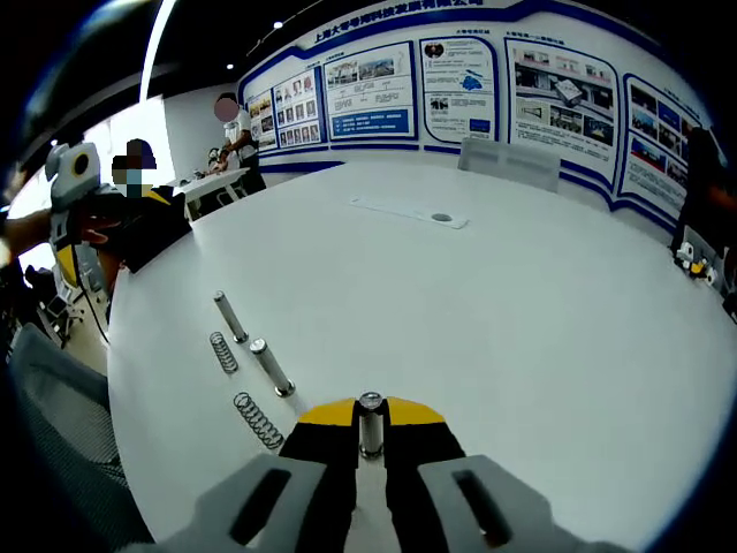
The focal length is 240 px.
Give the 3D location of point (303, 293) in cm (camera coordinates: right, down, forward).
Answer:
(-8.2, 0.9, 28.0)

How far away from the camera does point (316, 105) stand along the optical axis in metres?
2.39

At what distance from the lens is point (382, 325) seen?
23.0 centimetres

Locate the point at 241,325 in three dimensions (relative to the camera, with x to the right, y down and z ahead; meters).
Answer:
(-0.146, 0.045, 0.240)

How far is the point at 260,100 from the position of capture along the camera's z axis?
283.9 cm

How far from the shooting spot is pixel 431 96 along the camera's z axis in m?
1.64

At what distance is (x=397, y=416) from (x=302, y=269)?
0.27 metres

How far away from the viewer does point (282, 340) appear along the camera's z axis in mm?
220

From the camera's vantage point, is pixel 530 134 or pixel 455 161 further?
pixel 455 161

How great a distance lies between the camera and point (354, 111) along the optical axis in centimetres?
216.9

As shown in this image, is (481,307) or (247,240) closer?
(481,307)

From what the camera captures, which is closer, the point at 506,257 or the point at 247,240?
the point at 506,257

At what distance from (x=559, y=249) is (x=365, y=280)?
1.135 ft

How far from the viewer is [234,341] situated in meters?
0.22

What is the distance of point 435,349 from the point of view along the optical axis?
0.662 feet

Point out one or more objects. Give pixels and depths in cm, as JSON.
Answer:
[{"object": "pin", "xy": [369, 423], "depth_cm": 11.4}]

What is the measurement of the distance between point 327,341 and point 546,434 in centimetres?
20.5

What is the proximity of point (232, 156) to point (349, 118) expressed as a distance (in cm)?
138.8
